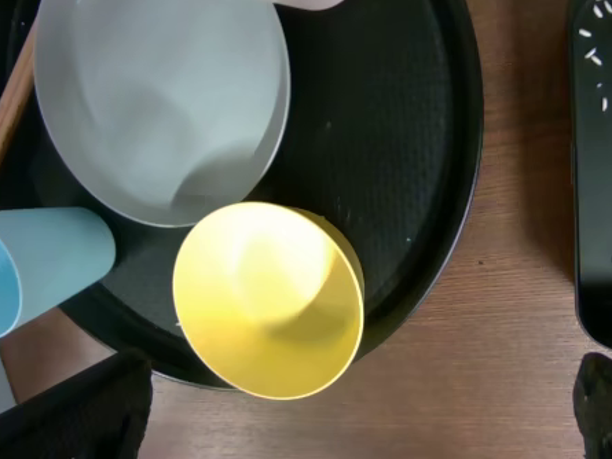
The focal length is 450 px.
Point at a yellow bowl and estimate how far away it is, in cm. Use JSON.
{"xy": [268, 282], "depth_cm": 30.1}
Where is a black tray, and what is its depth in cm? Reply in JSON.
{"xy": [378, 158], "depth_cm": 27.1}
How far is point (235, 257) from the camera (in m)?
0.29
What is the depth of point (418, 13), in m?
0.25
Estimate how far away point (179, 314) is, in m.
0.27
